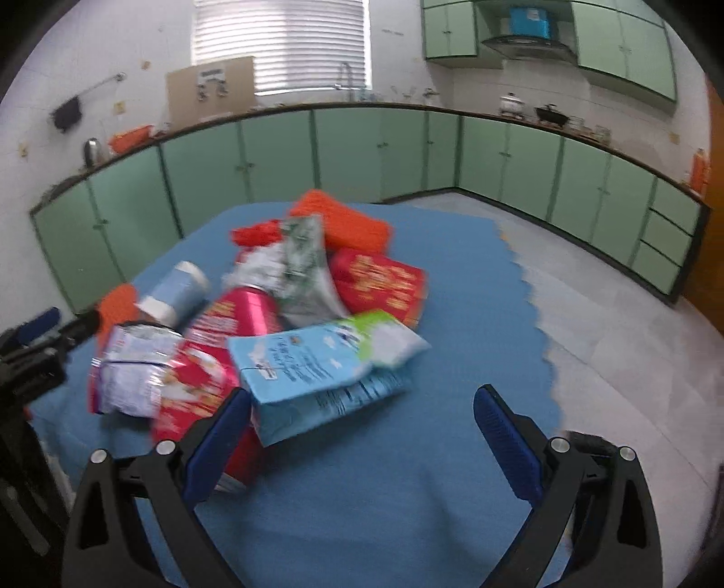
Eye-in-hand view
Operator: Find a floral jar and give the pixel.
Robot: Floral jar not found.
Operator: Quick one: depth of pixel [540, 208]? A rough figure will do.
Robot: Around 65 inches.
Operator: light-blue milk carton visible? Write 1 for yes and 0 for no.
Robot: 1
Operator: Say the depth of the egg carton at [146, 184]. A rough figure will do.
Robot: No egg carton visible.
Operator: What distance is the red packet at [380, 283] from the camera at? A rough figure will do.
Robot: Around 9 inches.
